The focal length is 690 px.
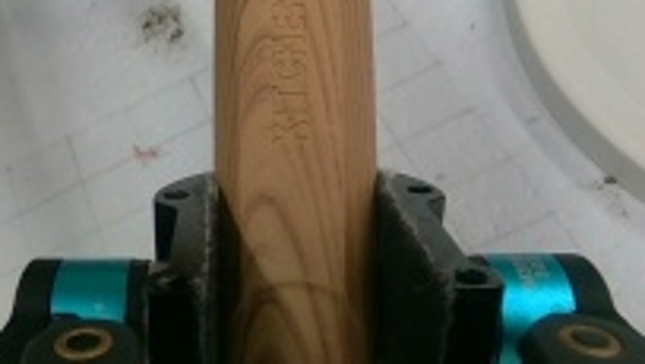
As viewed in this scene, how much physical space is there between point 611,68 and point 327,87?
0.135 meters

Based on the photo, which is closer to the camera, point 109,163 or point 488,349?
point 488,349

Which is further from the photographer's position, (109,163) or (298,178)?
(109,163)

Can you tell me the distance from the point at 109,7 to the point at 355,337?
0.208 meters

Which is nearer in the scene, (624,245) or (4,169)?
(624,245)

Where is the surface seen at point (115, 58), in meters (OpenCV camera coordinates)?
(-0.076, -0.045, 0.245)

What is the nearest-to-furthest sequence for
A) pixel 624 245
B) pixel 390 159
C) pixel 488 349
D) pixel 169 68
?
pixel 488 349, pixel 624 245, pixel 390 159, pixel 169 68

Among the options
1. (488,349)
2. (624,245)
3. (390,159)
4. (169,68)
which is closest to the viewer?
(488,349)

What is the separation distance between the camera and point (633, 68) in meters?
0.199

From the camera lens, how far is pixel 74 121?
9.20 inches

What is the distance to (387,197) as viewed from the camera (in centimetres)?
9.4

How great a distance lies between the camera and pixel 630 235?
18.8cm

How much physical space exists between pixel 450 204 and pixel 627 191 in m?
0.045

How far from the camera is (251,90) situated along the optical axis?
90 mm

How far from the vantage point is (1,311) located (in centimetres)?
20.2

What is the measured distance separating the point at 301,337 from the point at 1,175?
0.584 feet

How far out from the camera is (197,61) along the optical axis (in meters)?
0.237

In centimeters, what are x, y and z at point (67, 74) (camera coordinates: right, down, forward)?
(-9.4, -4.0, 24.5)

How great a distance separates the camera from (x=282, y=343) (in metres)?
0.089

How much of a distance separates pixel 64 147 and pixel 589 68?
0.165 meters

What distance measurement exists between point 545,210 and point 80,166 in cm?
14.4

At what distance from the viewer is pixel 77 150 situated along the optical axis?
22.8 centimetres

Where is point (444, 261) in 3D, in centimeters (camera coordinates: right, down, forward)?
(1.3, 0.9, 7.8)
